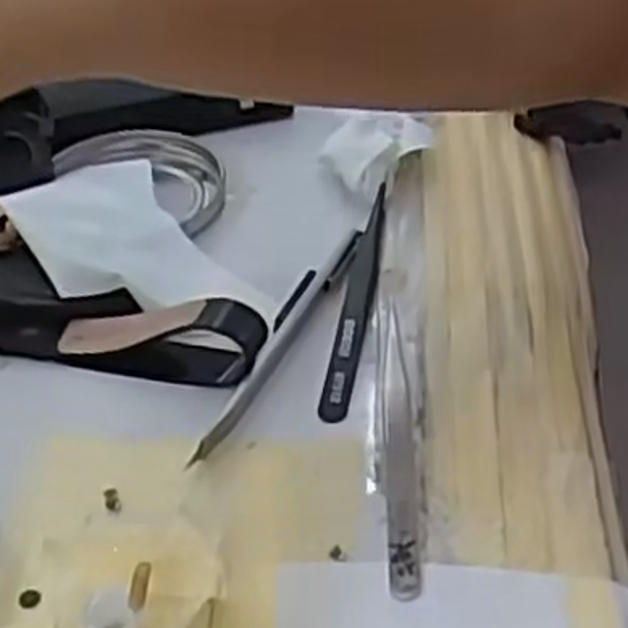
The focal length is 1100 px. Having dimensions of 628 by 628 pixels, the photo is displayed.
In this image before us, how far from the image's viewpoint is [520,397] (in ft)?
1.259

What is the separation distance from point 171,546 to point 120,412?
0.104 metres

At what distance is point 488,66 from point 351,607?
0.164 meters

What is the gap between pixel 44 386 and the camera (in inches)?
16.01

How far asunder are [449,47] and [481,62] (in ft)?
0.047

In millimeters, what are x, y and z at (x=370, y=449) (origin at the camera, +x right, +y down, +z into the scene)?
(19, 46, 371)

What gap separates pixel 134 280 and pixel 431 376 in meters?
0.118

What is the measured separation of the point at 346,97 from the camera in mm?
311

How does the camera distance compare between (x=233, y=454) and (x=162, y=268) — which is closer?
(x=233, y=454)

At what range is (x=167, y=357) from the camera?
40.8cm

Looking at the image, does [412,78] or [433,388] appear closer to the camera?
[412,78]

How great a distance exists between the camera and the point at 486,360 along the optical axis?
0.397m

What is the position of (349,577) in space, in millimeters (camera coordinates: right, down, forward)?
(11, 80, 332)

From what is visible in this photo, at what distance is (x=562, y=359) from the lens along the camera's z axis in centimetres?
40.0

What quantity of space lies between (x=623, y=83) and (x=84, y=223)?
21.9 cm

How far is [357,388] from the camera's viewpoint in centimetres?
39.5

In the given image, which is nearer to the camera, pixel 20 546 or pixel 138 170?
pixel 20 546

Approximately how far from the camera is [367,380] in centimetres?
39.7

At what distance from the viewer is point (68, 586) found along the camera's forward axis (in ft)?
0.978

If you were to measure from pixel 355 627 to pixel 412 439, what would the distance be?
0.079 metres

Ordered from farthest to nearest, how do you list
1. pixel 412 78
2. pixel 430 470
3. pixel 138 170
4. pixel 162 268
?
pixel 138 170 → pixel 162 268 → pixel 430 470 → pixel 412 78

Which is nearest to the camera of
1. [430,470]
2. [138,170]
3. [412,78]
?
[412,78]

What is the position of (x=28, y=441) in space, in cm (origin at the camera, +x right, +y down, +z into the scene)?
(-9.7, 4.4, 38.4)
